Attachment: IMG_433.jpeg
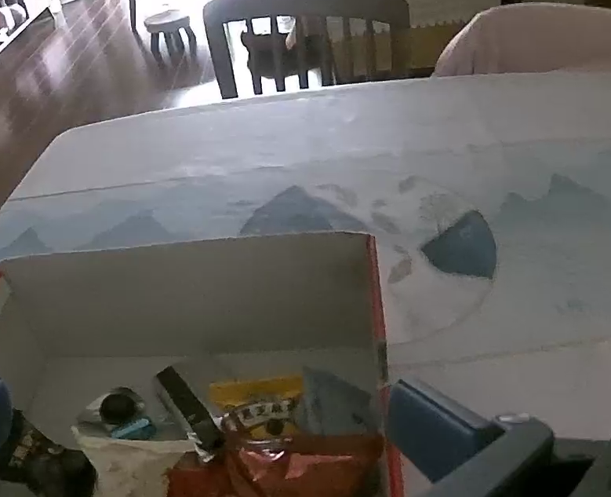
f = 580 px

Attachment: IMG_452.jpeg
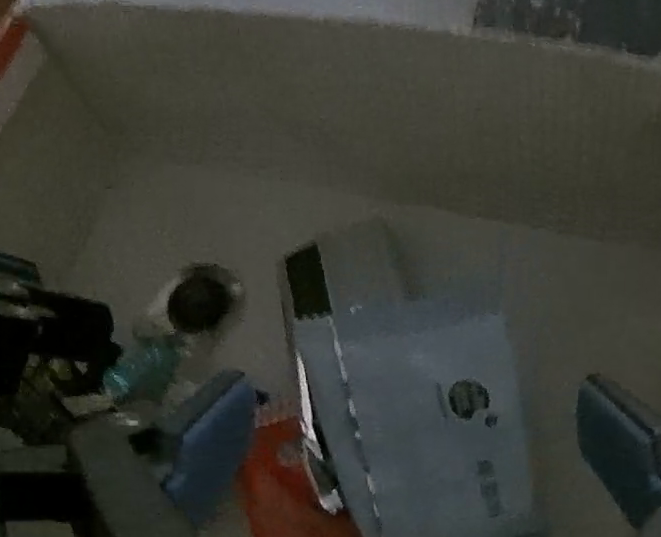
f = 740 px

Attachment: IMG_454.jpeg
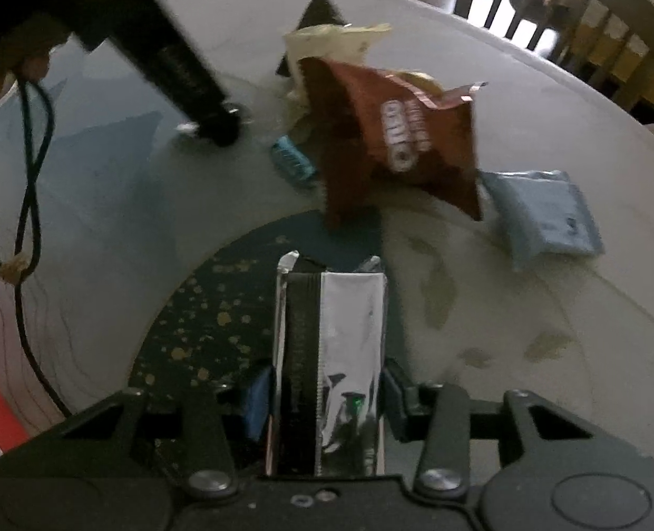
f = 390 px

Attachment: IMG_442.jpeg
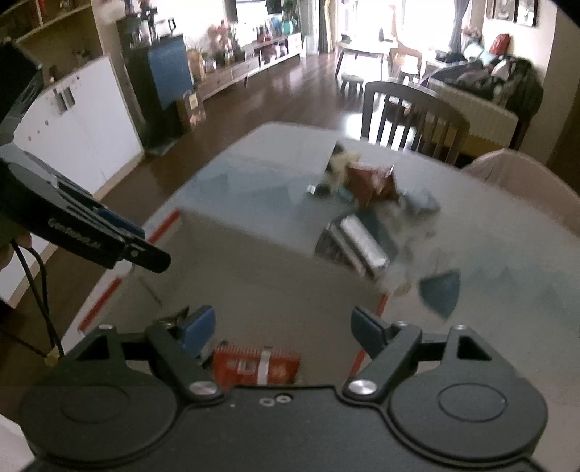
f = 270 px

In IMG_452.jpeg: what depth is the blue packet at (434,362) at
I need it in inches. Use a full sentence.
The distance between the lens and the blue packet at (434,362) is 8.0 inches.
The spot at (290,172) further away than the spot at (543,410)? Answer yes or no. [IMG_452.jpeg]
yes
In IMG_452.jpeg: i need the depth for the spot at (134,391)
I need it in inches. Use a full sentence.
By my estimate, the spot at (134,391) is 11.3 inches from the camera.
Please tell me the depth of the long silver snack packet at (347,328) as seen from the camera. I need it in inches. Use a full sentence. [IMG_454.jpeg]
The photo places the long silver snack packet at (347,328) at a depth of 4.8 inches.
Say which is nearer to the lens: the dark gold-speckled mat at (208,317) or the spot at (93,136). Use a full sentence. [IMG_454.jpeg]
Between the dark gold-speckled mat at (208,317) and the spot at (93,136), the one that comes first in depth is the dark gold-speckled mat at (208,317).
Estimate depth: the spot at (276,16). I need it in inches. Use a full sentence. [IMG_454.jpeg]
The spot at (276,16) lies at roughly 11.2 inches from the camera.
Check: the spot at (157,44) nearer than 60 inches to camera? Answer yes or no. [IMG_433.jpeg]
no
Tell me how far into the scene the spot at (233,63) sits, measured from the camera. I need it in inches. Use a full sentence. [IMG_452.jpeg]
Relative to the camera, the spot at (233,63) sits at a depth of 10.3 inches.
